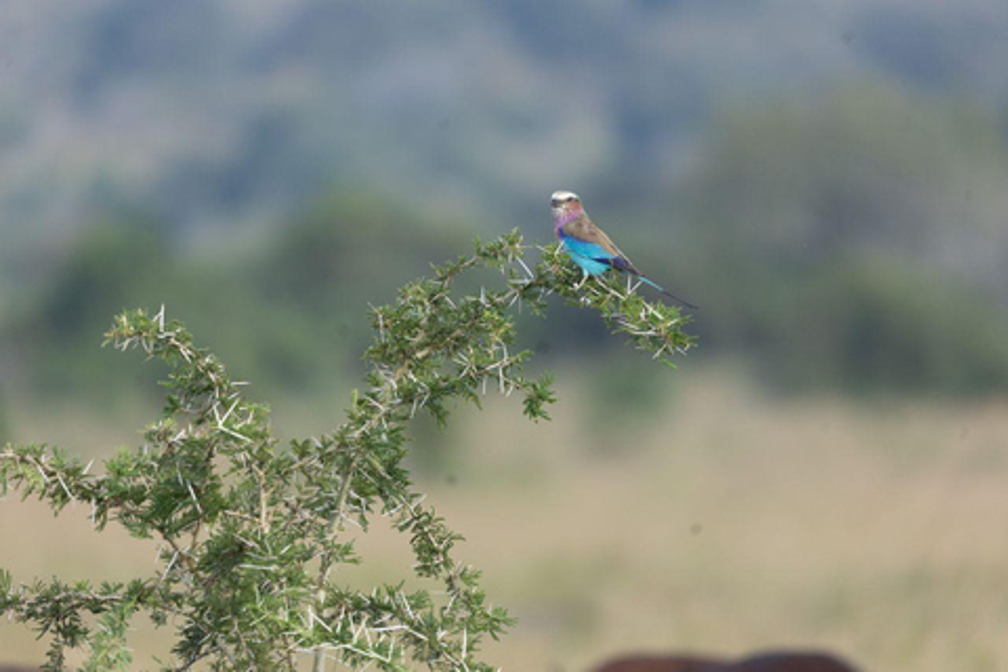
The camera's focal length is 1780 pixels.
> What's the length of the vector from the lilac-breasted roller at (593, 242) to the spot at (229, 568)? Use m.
0.88
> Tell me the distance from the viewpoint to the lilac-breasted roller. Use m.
3.16
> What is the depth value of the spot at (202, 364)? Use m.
2.92
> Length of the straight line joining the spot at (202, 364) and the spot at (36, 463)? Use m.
0.31
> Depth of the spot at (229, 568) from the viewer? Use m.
2.79
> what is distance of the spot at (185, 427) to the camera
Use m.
2.94
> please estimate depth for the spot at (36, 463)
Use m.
2.81
